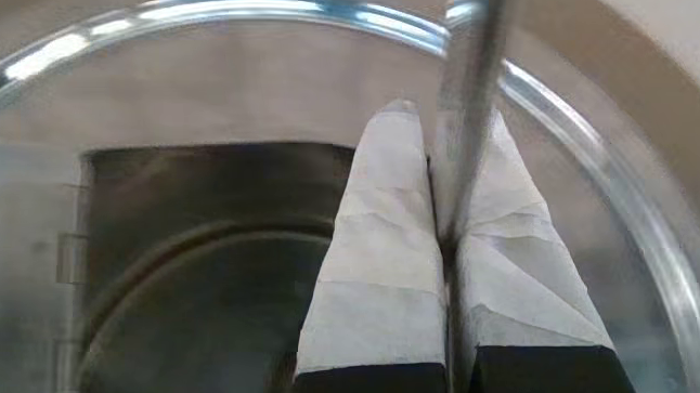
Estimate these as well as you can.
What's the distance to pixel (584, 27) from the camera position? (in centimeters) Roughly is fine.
~21 cm
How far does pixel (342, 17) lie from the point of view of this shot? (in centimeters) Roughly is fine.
~21 cm
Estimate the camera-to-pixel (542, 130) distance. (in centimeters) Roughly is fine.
~20 cm
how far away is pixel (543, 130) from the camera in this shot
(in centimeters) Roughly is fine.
~20 cm
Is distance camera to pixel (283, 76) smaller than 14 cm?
no
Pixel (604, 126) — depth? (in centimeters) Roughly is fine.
~20 cm
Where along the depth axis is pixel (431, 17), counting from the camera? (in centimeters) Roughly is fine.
~21 cm
